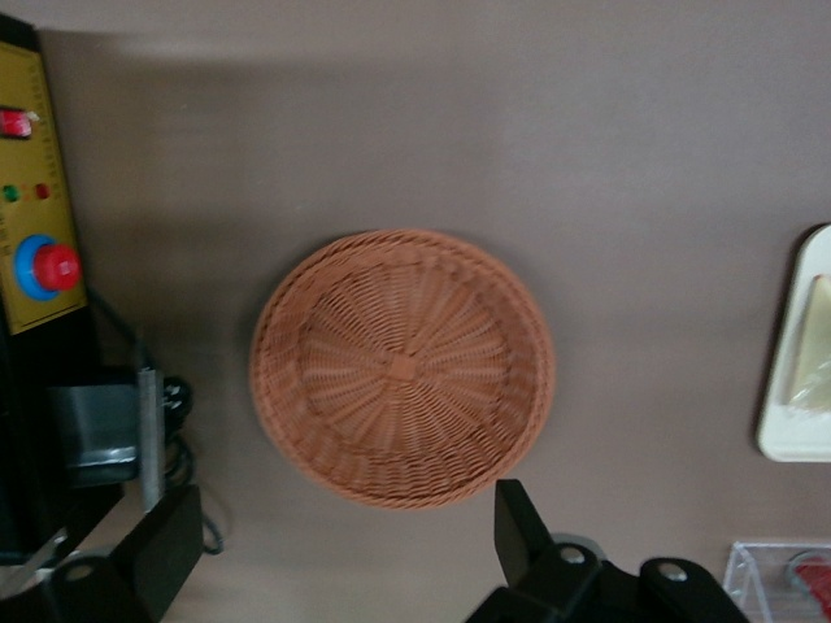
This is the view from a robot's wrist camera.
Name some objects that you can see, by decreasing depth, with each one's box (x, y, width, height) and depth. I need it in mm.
clear plastic container: [723, 541, 108, 82]; 617 mm
white tray: [757, 226, 74, 236]; 554 mm
round wicker basket: [251, 230, 303, 279]; 527 mm
red object: [32, 244, 49, 47]; 429 mm
yellow black control box: [0, 43, 87, 292]; 426 mm

